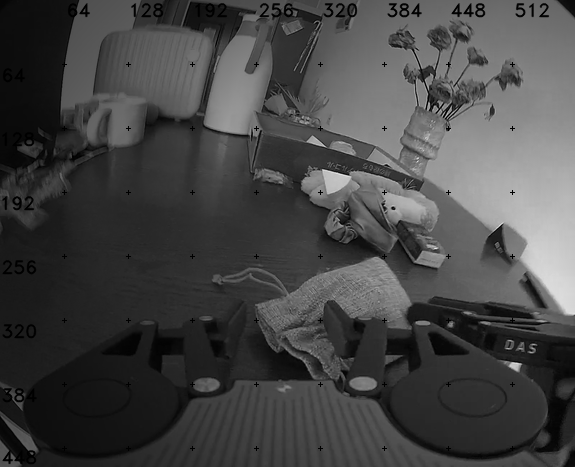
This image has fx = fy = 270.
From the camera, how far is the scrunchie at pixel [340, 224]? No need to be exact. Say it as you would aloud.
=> Two hundred ninety-eight millimetres.
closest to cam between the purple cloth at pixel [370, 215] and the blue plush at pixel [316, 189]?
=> The purple cloth.
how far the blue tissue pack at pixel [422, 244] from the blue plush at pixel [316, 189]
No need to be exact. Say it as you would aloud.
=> One hundred sixty-six millimetres.
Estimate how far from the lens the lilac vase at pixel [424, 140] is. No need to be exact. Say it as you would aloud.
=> Seven hundred twenty-two millimetres.
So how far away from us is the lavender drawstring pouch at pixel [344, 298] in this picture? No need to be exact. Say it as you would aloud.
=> One hundred fifty-seven millimetres.
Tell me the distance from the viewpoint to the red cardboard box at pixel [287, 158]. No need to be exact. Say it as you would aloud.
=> Four hundred eight millimetres.
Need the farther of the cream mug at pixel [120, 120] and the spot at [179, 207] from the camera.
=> The cream mug at pixel [120, 120].
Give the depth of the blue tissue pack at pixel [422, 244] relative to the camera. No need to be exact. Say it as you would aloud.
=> Three hundred twenty millimetres.
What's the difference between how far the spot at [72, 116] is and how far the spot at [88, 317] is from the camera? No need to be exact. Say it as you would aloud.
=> Two hundred fifty-eight millimetres.
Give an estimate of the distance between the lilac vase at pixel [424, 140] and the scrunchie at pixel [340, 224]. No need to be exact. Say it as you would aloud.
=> Six hundred thirty-nine millimetres.
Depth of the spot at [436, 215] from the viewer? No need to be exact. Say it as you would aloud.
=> Three hundred eighty-seven millimetres.
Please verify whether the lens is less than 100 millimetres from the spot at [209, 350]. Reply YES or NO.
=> YES.
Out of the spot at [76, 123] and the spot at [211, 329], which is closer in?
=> The spot at [211, 329].
